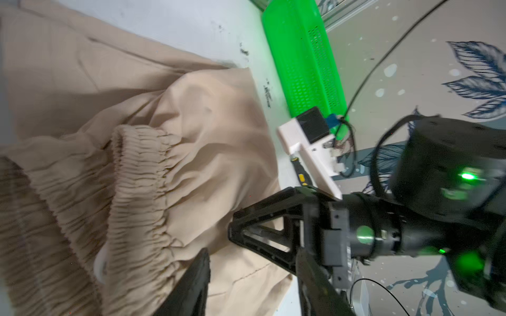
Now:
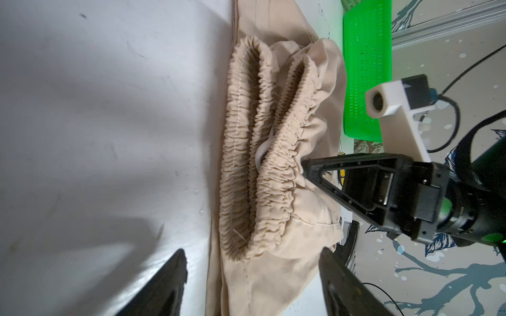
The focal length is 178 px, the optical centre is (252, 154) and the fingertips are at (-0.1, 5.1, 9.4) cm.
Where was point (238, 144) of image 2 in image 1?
[54, 264]
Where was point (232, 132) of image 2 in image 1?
[31, 259]
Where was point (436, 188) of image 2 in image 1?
[337, 230]
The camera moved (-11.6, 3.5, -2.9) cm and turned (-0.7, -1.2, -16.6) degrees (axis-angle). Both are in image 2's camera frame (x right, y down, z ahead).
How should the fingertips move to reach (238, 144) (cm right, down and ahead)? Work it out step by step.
Match in image 1: (54, 264)
Lens distortion: small
With the camera's turn undone = (54, 264) rotated by (0.7, 1.2, 16.6) degrees = (41, 200)
Shift in x = 41 − 238 = -197 px
Pixels from centre = 41 − 252 = -211 px
Depth = (focal length × move right − pixels from centre × move ahead) ÷ shift = (178 × (-11.6) − (-211) × (-2.9)) ÷ (-197) = (-2064.8 − 611.9) ÷ (-197) = -2676.7 ÷ (-197) = 13.6 cm
Right of the camera = (x − centre x) × depth ÷ focal length = (238 − 252) × 13.6 ÷ 178 = -1.1 cm
Down from the camera = (y − centre y) × depth ÷ focal length = (144 − 154) × 13.6 ÷ 178 = -0.8 cm
From the fingertips = (right, down, depth) − fingertips = (-1.1, -0.8, 13.6) − (-0.1, 5.1, 9.4) = (-1.0, -5.9, 4.2) cm
Would the fingertips close on that exact spot? no
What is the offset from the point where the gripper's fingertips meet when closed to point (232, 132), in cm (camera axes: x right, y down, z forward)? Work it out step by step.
Match in image 1: (31, 259)
Lens distortion: small
With the camera's turn undone = (31, 259) rotated by (0.7, 1.2, 16.6) degrees = (22, 189)
Shift in x = 22 − 232 = -210 px
Pixels from centre = 22 − 252 = -230 px
Depth = (focal length × move right − pixels from centre × move ahead) ÷ shift = (178 × (-11.6) − (-230) × (-2.9)) ÷ (-210) = (-2064.8 − 667) ÷ (-210) = -2731.8 ÷ (-210) = 13.0 cm
Right of the camera = (x − centre x) × depth ÷ focal length = (232 − 252) × 13.0 ÷ 178 = -1.5 cm
Down from the camera = (y − centre y) × depth ÷ focal length = (132 − 154) × 13.0 ÷ 178 = -1.6 cm
From the fingertips = (right, down, depth) − fingertips = (-1.5, -1.6, 13.0) − (-0.1, 5.1, 9.4) = (-1.4, -6.7, 3.6) cm
Would the fingertips close on that exact spot? no
